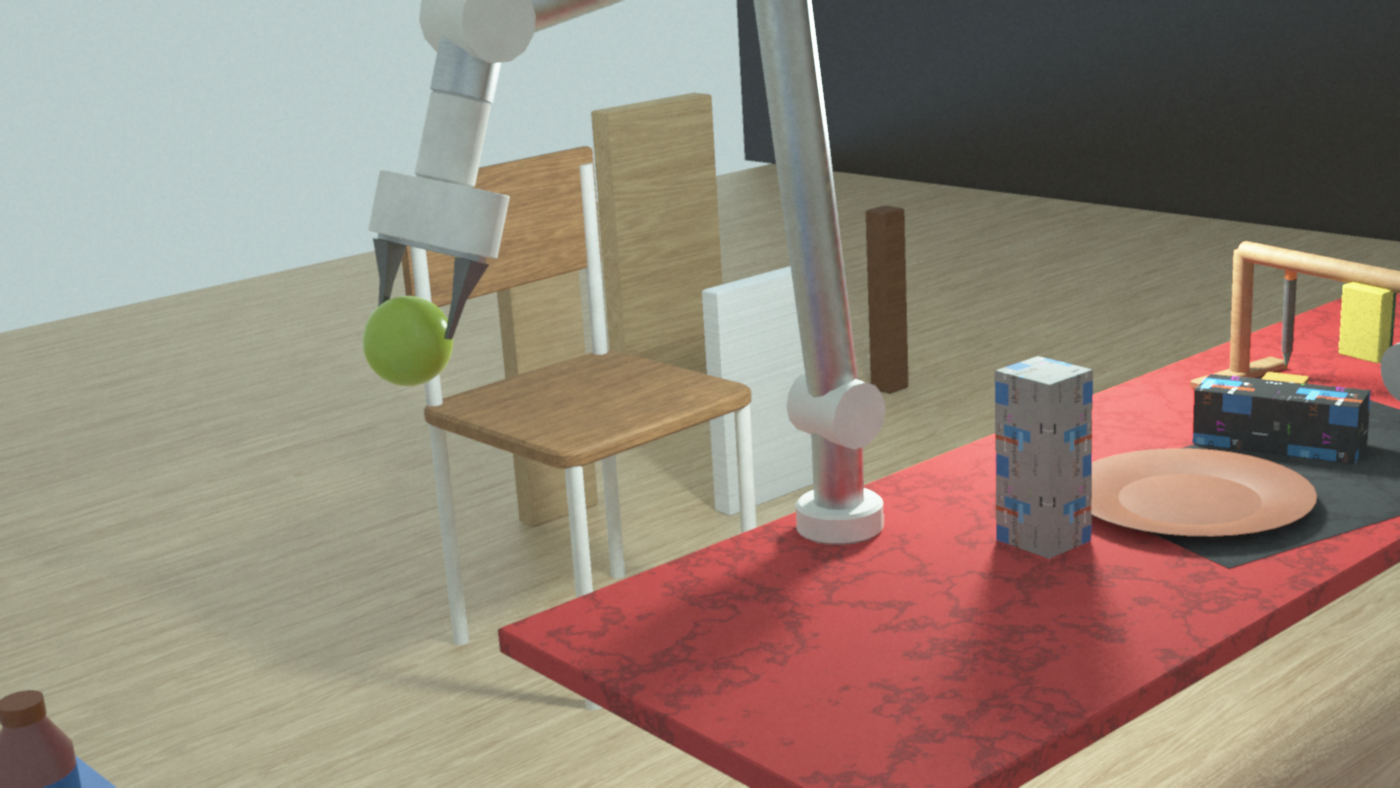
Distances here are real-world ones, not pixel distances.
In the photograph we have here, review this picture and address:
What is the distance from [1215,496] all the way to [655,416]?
3.730 feet

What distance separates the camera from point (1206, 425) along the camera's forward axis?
6.869 ft

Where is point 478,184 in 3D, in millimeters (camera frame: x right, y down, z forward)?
(-385, -364, 2975)

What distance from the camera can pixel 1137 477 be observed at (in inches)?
78.68

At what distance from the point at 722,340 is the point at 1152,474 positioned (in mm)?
1607

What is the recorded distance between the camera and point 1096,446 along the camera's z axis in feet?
6.968

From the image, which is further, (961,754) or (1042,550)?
(1042,550)

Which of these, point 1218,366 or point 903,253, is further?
point 903,253

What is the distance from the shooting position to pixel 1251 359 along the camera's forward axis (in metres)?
2.422

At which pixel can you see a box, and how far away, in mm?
(1281,417), 2042 mm

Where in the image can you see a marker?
(1288,315)

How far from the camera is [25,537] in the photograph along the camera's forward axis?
3.771 meters

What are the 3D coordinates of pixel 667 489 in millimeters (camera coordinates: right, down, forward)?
(-72, 213, 3817)

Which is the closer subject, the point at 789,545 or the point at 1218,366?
the point at 789,545

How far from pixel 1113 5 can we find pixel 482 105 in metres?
5.017

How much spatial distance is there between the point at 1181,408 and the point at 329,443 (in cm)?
255.1

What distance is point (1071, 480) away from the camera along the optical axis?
5.916ft

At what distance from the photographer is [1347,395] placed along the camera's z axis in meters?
2.034

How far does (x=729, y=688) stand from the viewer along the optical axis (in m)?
1.574
